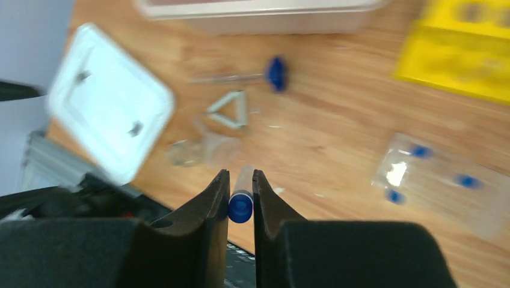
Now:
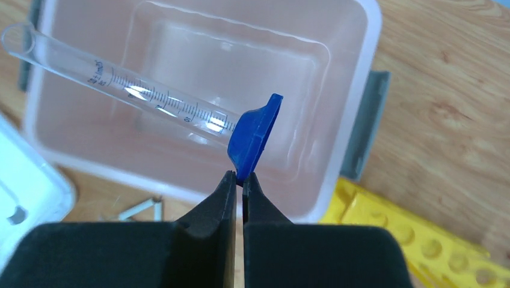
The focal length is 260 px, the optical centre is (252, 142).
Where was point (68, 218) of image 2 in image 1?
[170, 124]
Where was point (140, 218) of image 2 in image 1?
[225, 112]
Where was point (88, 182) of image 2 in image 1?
[184, 91]
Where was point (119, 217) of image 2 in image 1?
[207, 111]
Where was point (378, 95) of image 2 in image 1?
out of view
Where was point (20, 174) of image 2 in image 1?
[135, 94]
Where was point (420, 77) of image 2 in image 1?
out of view
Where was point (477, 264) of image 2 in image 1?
out of view
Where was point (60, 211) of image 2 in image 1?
[164, 117]
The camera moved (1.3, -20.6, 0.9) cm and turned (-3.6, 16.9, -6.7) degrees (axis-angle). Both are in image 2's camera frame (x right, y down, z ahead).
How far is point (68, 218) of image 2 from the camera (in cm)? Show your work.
Match in image 1: (170, 124)
Lens distortion: small
With the camera's turn undone = (170, 124) rotated by (3.6, -16.9, 6.7) degrees = (77, 87)
Disparity in y = 87 - 218 = -131 px
Pixels from centre = 87 - 142 = -55 px
Depth = (focal length × move down - pixels from centre × move ahead) / disparity = (260 × (-20.6) - (-55) × 0.9) / (-131) = (-5356 - (-49.5)) / (-131) = -5306.5 / (-131) = 40.5 cm
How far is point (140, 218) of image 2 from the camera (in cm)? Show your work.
Match in image 1: (225, 112)
Lens distortion: small
With the camera's turn undone = (225, 112) rotated by (3.6, -16.9, 6.7) degrees = (147, 84)
Disparity in y = 84 - 218 = -134 px
Pixels from centre = 84 - 142 = -58 px
Depth = (focal length × move down - pixels from centre × move ahead) / disparity = (260 × (-20.6) - (-58) × 0.9) / (-134) = (-5356 - (-52.2)) / (-134) = -5303.8 / (-134) = 39.6 cm
